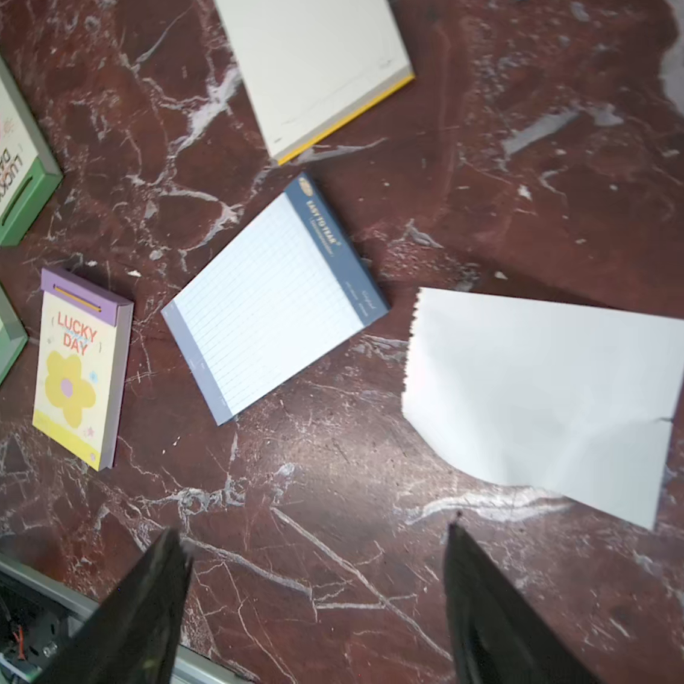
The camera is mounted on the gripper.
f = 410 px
How far do I shift left or right to line up with the white sheet at pixel (x=543, y=389) (centimeters)?
Answer: right 11.2 centimeters
What is the remaining forward travel for the fingers to reach the white sheet at pixel (x=543, y=389) (centimeters)?
Answer: approximately 10.1 centimeters
